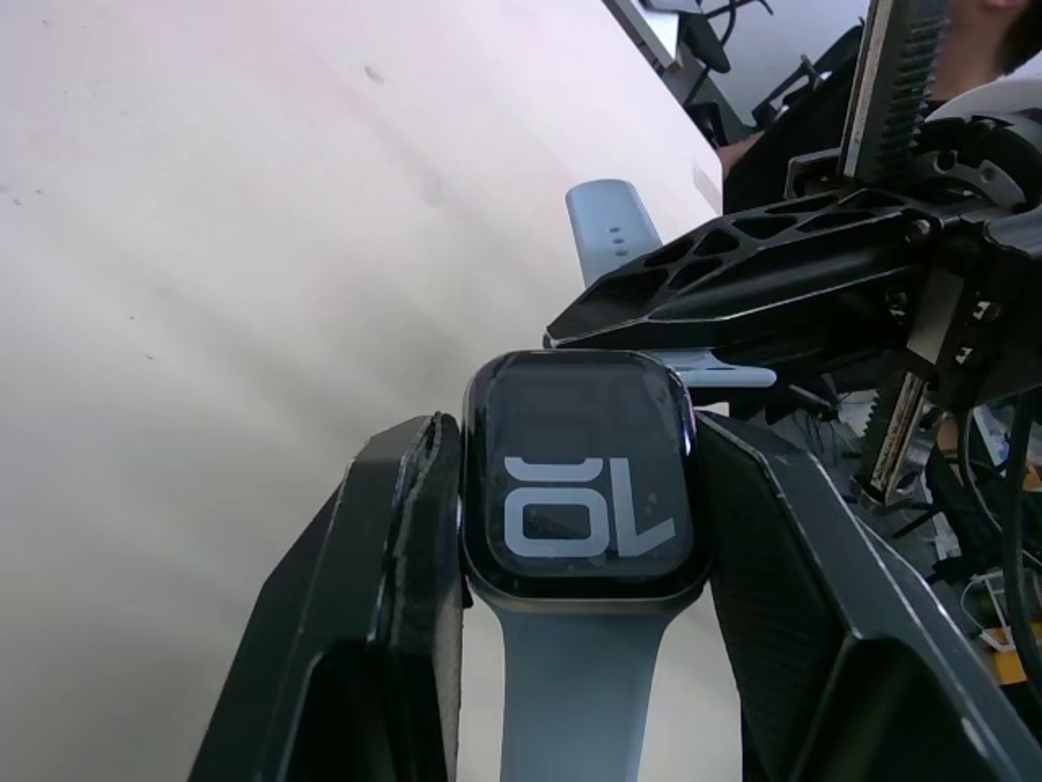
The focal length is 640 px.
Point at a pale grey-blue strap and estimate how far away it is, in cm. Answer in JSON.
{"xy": [580, 672], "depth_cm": 8.8}
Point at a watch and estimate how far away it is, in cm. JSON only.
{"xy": [583, 533], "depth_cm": 8.3}
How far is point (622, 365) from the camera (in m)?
0.101
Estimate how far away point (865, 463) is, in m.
0.151
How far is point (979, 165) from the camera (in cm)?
13.5
